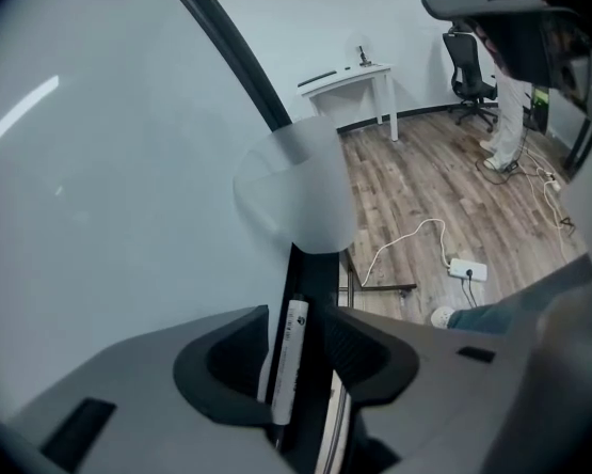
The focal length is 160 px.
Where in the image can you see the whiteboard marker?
[285,359]

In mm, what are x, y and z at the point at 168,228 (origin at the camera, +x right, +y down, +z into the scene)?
(-60, -3, 64)

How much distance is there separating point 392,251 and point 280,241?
0.993 m

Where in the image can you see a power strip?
[466,266]

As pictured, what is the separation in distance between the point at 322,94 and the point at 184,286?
2.300 meters

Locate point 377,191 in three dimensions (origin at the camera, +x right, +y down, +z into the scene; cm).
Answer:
(66.1, -36.5, 120.0)

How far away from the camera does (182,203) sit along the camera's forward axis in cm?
7.2

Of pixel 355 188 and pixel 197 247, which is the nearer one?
pixel 197 247

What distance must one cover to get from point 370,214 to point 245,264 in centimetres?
119.3

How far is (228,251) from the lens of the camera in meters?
0.097

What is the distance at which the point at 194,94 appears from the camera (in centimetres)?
7.3

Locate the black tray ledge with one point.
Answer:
(314, 274)

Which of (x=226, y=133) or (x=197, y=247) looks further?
(x=226, y=133)

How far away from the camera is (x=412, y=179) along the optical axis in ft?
3.590

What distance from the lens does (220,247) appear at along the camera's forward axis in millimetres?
92

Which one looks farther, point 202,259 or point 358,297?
point 358,297

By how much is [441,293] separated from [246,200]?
3.413 feet

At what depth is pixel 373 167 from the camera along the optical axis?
1.351 metres

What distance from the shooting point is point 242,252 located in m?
0.108

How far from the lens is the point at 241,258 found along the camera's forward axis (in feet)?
0.350
